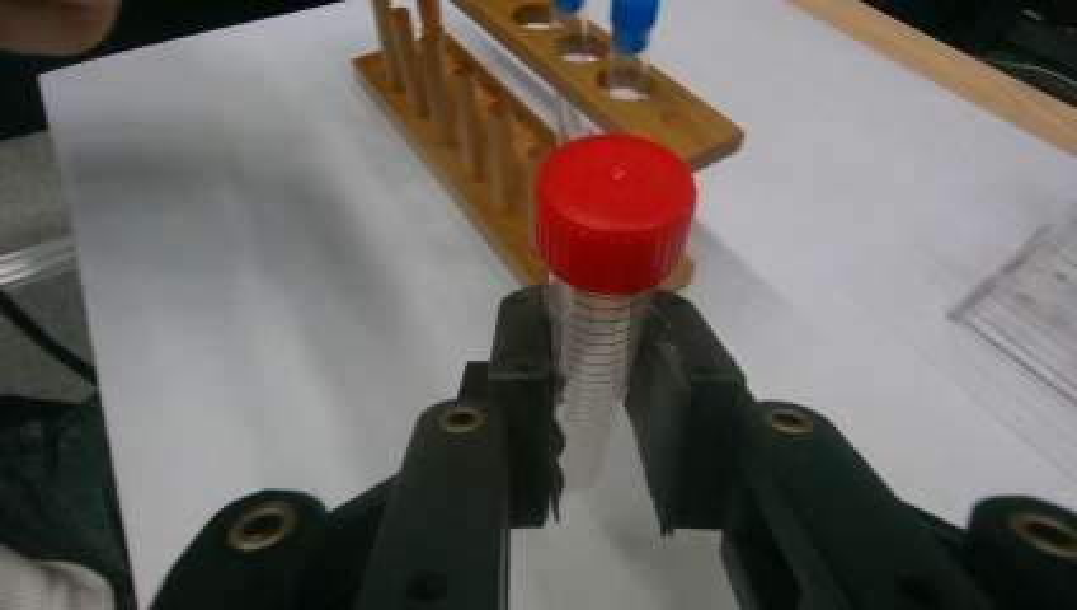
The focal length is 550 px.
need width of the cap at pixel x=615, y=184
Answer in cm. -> 1.6 centimetres.
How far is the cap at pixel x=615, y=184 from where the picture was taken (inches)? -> 2.4 inches.
